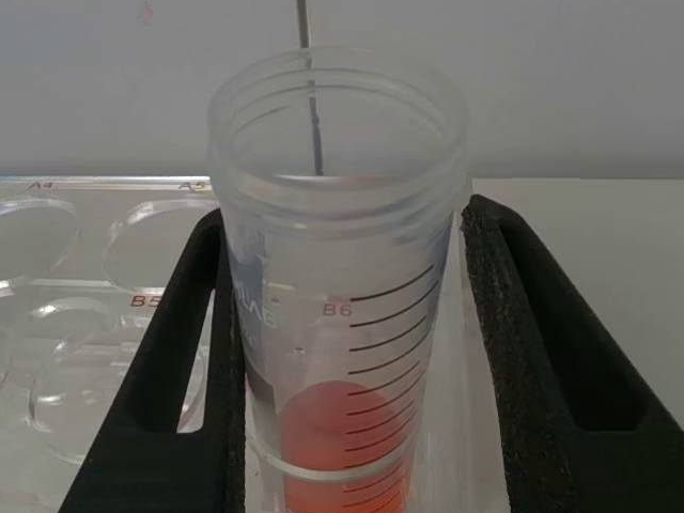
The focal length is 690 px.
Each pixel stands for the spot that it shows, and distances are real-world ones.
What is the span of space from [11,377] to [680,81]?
0.26 meters

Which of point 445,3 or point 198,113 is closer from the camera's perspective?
point 445,3

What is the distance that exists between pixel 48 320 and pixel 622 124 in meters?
0.23

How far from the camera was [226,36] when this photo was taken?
0.25 metres

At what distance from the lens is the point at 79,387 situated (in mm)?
221

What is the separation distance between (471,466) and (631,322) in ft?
0.29

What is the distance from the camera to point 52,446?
0.672 ft

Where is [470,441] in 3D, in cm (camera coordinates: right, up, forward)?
(3.8, -5.5, 21.0)

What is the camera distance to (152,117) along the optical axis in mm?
277

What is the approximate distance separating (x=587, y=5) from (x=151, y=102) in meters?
0.17

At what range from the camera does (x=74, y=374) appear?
225mm

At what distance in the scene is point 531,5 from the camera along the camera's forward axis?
0.24m

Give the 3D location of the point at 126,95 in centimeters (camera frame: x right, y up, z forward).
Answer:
(-8.7, 6.5, 27.2)

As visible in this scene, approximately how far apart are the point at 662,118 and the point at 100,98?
22.0 centimetres

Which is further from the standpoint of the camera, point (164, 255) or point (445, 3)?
point (164, 255)

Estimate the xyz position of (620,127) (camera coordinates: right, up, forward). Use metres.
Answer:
(0.107, 0.050, 0.270)

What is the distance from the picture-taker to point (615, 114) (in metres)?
0.27

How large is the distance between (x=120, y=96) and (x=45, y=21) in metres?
0.04

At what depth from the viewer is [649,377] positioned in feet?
0.76

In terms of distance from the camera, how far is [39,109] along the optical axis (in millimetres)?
278
